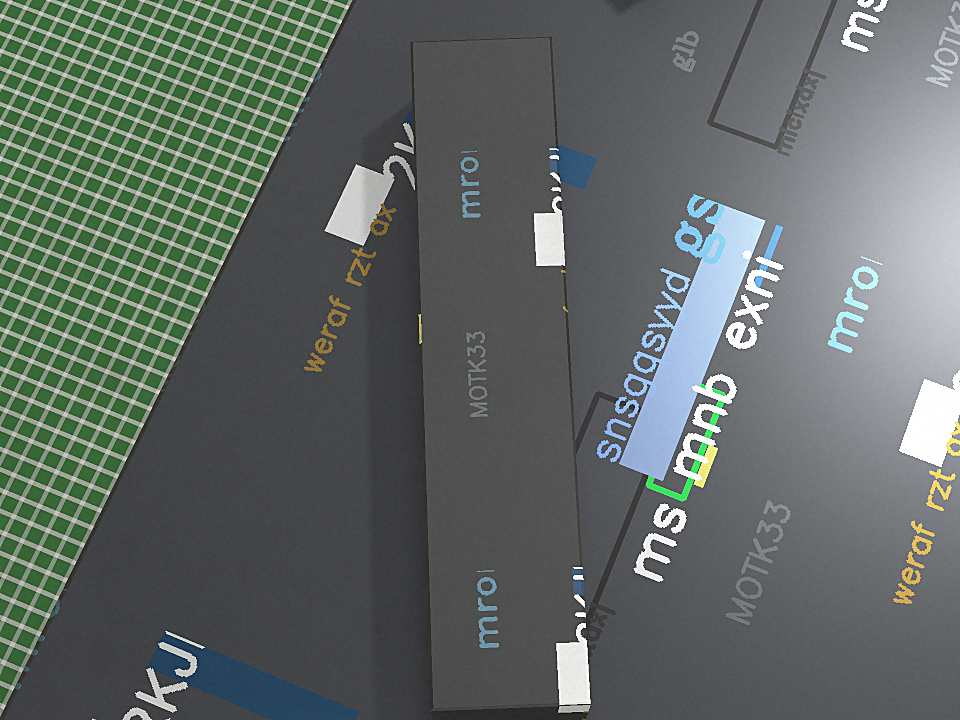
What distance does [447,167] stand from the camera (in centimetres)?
60.1

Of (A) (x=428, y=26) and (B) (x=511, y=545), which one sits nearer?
(B) (x=511, y=545)

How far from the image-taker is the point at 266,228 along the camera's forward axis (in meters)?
0.639

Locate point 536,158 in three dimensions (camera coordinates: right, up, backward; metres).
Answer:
(0.018, 0.064, -0.602)

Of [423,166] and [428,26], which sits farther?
[428,26]

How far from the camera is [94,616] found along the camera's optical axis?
0.596 m

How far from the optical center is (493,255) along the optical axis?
59.1 cm

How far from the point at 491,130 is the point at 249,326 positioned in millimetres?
103

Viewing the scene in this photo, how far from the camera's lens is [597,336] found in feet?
2.054

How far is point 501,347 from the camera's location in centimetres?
58.1

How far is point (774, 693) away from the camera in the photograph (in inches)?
23.12

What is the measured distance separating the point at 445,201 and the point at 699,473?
119mm

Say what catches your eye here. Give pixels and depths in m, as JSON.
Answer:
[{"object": "box", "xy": [496, 386], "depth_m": 0.577}]

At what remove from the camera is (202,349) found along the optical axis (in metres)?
0.625

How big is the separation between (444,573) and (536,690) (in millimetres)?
43

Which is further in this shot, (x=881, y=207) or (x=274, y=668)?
(x=881, y=207)

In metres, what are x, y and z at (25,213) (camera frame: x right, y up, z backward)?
(-0.354, 0.114, -1.480)

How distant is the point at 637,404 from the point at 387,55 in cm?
15.2
